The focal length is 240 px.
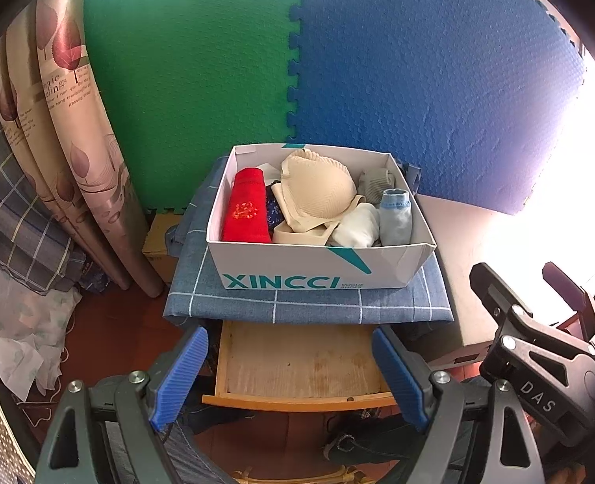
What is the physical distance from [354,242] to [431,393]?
0.908 feet

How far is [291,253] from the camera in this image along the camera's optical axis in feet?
0.907

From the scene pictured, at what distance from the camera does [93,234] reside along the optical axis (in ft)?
2.018

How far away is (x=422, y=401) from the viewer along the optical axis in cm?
6.0

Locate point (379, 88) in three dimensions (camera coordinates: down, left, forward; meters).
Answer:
(-0.390, -0.207, 0.499)

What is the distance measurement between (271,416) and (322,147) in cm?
75.2

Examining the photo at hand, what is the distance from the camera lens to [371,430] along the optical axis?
1.443ft

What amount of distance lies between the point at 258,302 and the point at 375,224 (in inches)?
8.18

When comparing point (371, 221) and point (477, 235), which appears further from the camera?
point (477, 235)

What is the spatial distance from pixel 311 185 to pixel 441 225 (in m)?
0.361

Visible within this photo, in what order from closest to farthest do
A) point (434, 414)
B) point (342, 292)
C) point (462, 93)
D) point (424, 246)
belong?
point (434, 414), point (424, 246), point (342, 292), point (462, 93)

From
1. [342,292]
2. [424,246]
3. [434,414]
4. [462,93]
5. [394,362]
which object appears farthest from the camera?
[462,93]

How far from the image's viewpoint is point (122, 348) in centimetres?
71.0

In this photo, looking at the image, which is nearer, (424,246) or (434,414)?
(434,414)

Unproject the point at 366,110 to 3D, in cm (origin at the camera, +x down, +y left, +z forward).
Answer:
(-34.6, -18.0, 55.7)

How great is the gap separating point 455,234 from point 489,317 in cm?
21.8

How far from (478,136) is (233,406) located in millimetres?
938

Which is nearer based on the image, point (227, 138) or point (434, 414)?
point (434, 414)

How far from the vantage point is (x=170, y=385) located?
0.216 ft

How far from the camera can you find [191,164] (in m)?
0.679

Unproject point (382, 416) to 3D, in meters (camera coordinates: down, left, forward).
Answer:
(0.563, -0.286, 0.613)

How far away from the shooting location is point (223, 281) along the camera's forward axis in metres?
0.335

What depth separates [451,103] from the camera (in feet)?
1.605
